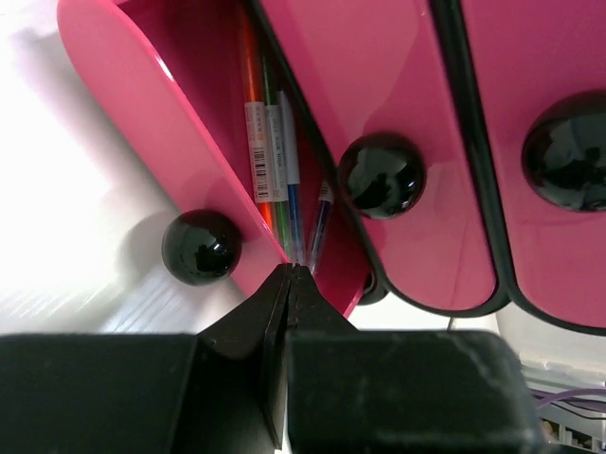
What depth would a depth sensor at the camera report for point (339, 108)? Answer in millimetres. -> approximately 133 mm
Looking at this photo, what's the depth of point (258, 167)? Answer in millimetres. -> approximately 161 mm
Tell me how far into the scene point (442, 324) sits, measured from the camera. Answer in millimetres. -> approximately 430 mm
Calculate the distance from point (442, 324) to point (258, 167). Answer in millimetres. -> approximately 352 mm
